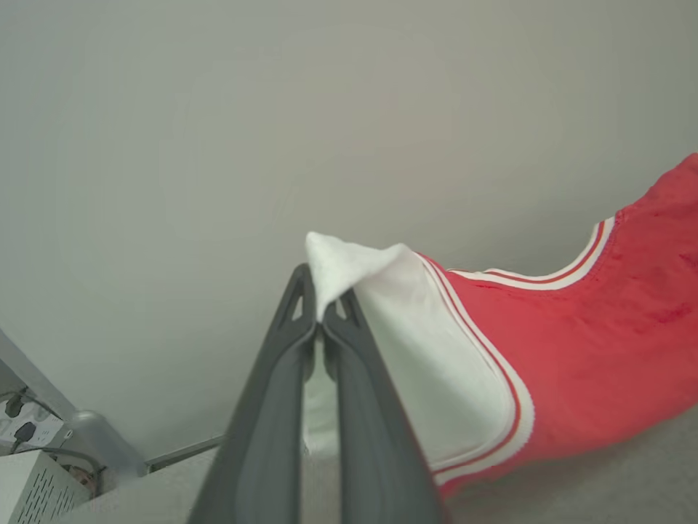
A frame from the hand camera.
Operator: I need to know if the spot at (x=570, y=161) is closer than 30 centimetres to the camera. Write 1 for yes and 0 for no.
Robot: 0
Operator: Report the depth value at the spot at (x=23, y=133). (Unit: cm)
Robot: 26.7 centimetres
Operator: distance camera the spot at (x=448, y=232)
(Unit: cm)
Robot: 50.4 centimetres
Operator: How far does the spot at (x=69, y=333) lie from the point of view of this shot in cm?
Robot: 38.7 centimetres
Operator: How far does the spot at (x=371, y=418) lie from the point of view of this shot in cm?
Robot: 6.4 centimetres
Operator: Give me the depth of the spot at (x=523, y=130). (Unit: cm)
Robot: 45.7 centimetres
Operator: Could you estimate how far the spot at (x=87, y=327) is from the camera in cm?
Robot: 39.1 centimetres
